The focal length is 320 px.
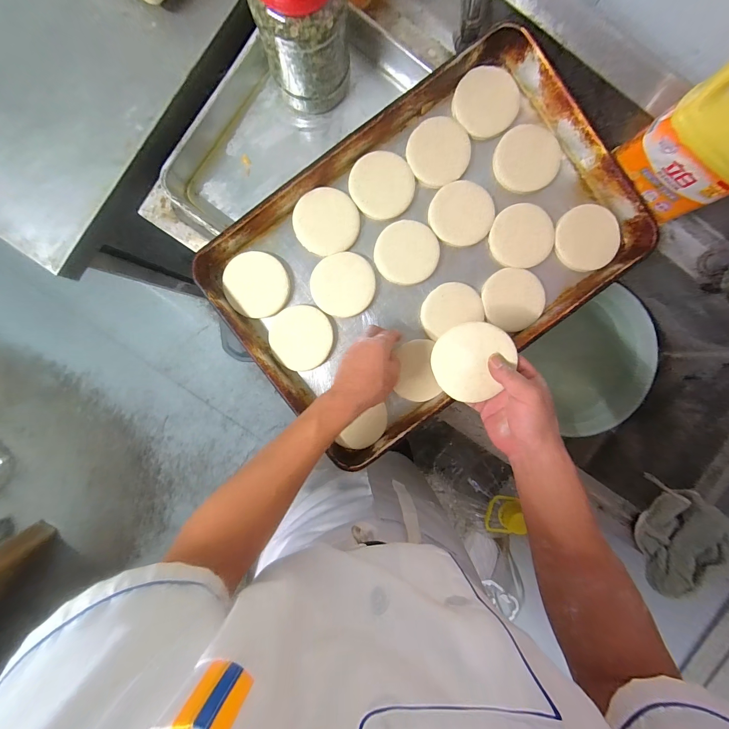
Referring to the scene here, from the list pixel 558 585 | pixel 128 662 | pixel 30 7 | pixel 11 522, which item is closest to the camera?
pixel 128 662

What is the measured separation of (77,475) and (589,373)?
1.895m

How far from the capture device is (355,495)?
1.984 ft

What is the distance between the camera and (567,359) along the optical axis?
787 millimetres

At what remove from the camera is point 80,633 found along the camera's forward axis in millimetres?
213

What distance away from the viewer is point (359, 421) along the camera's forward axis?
1.666 feet

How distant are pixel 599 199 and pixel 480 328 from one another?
34.7 cm

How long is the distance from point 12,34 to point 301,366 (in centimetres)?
73.1

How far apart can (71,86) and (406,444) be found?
115.3cm

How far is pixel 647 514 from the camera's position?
61.8 cm

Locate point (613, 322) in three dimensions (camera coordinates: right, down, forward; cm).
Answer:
(57.2, -9.6, 73.0)

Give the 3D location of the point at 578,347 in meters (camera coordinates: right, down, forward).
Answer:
(0.520, -0.042, 0.771)

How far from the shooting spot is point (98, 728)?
0.161m

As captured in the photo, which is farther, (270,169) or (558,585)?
(270,169)

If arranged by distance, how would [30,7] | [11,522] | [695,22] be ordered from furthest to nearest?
[11,522], [30,7], [695,22]

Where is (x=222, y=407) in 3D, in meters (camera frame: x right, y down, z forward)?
(-0.599, 0.182, 1.339)

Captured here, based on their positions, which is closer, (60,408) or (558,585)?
(558,585)

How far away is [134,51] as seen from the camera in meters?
0.529

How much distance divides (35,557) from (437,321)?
1812 millimetres

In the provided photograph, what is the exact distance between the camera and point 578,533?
337 millimetres

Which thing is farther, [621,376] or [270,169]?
[621,376]

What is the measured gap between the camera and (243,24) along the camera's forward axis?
1.753 ft

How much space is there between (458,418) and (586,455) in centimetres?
51.6
